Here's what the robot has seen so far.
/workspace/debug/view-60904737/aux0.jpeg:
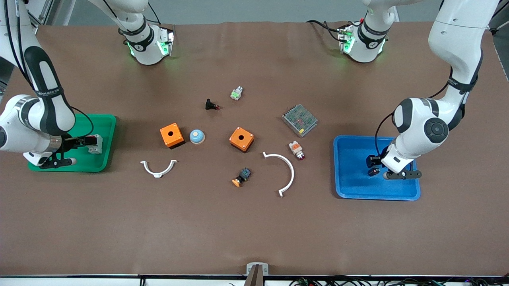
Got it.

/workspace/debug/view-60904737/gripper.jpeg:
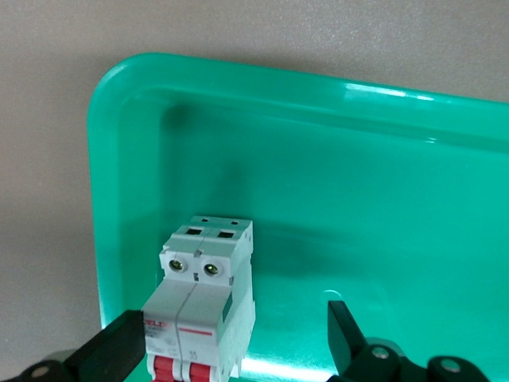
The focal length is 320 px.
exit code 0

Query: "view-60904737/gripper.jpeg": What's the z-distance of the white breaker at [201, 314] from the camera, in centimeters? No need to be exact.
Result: ~14 centimetres
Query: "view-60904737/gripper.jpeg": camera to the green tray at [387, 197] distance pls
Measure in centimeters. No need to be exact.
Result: ~17 centimetres
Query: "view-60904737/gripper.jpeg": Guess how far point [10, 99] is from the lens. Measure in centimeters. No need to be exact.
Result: ~18 centimetres
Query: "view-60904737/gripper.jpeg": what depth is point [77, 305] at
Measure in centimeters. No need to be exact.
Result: ~23 centimetres
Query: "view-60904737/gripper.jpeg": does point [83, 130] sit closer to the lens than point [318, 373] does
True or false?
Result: True
